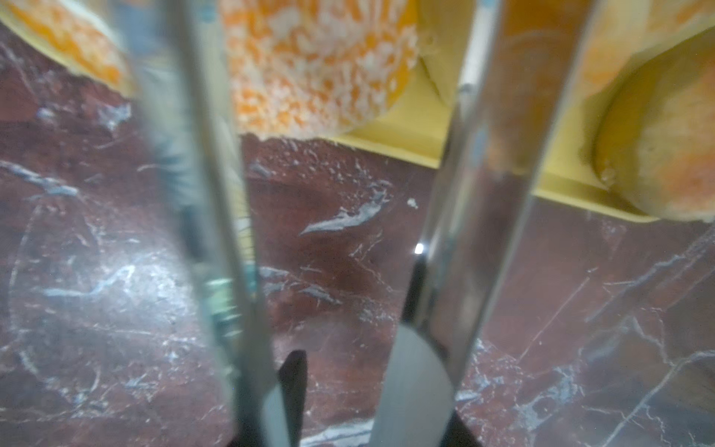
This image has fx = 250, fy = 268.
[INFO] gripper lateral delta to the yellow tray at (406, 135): 2 centimetres right
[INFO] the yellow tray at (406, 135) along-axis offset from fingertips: 4 centimetres
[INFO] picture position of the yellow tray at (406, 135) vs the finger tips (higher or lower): higher
